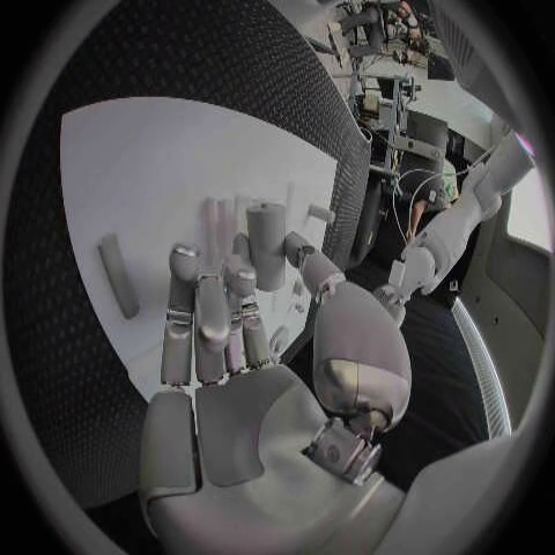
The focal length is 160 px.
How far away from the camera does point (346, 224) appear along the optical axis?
0.47m

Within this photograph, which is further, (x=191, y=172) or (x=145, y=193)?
(x=191, y=172)

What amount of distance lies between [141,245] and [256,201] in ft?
0.38

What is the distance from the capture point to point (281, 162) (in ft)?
0.55

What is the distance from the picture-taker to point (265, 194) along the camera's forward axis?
0.555 ft

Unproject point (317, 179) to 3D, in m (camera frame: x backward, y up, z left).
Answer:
(-0.239, 0.131, -0.075)

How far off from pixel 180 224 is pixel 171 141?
0.177 feet

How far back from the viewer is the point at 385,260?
2.08 metres

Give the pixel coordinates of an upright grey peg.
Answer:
(267, 243)

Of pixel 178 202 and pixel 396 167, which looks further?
pixel 396 167

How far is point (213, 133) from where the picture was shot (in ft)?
0.34

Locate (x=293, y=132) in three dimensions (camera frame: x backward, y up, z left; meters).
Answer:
(-0.170, 0.151, -0.027)

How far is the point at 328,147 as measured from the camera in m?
0.24

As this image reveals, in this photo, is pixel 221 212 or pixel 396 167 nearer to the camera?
pixel 221 212

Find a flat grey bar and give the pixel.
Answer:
(119, 276)

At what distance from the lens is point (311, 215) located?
240mm

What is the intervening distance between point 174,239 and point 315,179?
0.22m

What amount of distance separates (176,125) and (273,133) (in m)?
0.10

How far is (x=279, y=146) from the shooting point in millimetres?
158
